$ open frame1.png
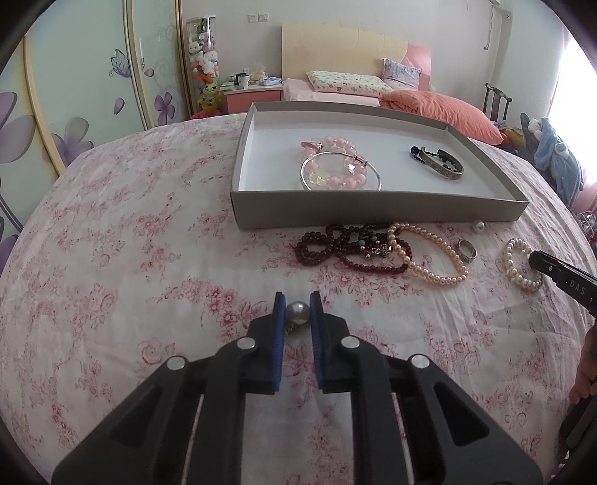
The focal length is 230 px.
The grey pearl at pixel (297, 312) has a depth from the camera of 4.7 inches.
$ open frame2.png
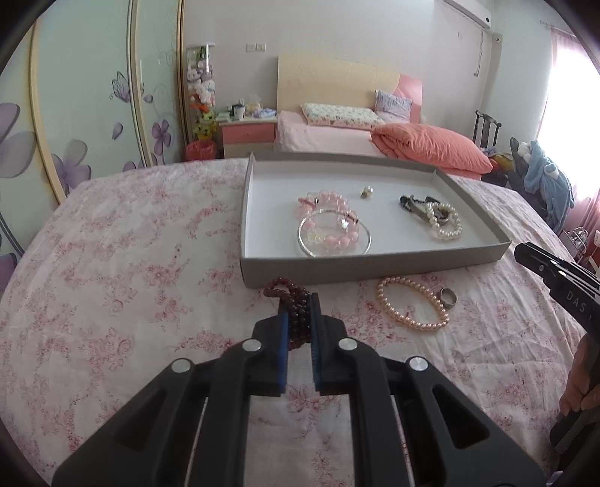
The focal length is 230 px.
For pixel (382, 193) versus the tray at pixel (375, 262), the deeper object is pixel (382, 193).
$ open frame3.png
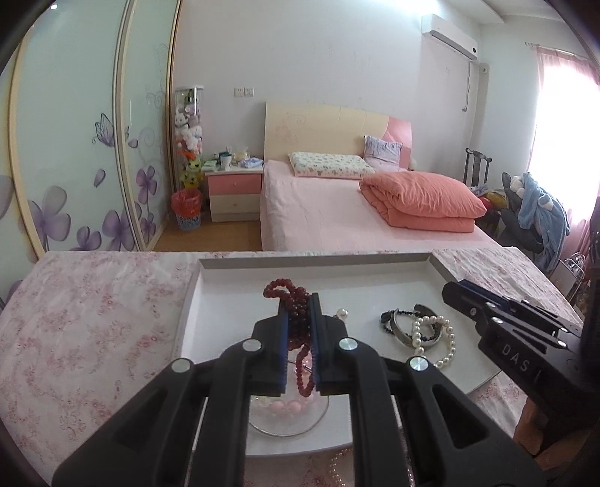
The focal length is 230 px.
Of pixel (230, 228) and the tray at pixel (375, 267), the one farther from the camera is pixel (230, 228).
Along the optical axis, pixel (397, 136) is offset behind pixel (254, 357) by 75.6 inches.
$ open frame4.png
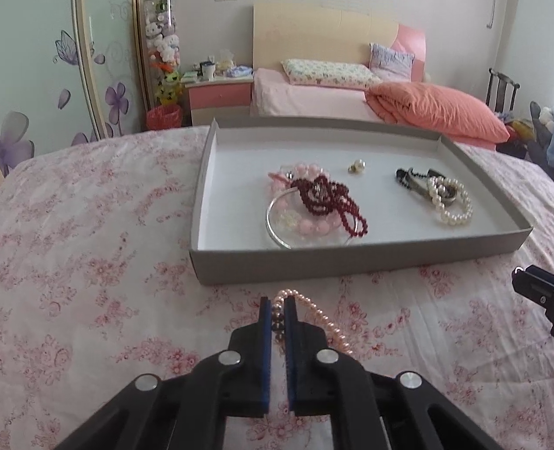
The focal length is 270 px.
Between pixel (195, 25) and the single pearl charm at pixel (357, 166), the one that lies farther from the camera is pixel (195, 25).
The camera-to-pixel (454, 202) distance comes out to 10.2 inches.
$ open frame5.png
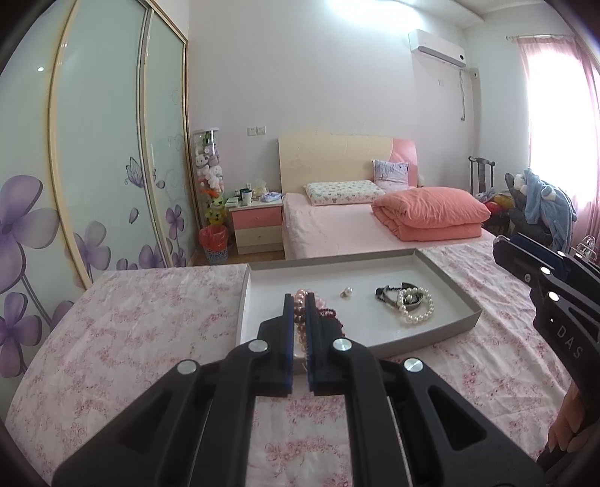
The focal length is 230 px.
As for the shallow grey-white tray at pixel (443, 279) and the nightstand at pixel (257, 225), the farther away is the nightstand.
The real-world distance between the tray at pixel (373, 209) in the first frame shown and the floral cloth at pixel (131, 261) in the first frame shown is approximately 7.3 inches.
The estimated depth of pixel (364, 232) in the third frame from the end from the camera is 41.7 inches.
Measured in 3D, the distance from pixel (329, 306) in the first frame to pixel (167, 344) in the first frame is 3.9 inches.
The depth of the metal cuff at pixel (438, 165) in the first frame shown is 8.8 inches.
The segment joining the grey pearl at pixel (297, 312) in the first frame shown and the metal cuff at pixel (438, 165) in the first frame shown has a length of 9.3 inches.
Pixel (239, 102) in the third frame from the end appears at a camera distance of 66.6 inches.
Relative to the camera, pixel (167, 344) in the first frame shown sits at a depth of 4.3 inches.
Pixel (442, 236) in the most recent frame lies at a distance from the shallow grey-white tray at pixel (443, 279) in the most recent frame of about 40.5 inches.
